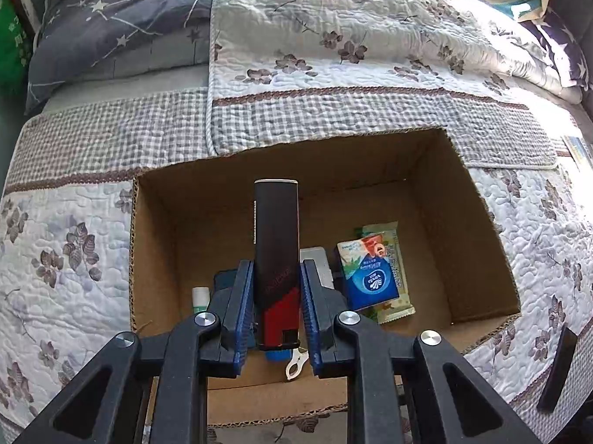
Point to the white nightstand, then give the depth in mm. not in view
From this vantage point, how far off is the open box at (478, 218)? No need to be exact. roughly 211 mm
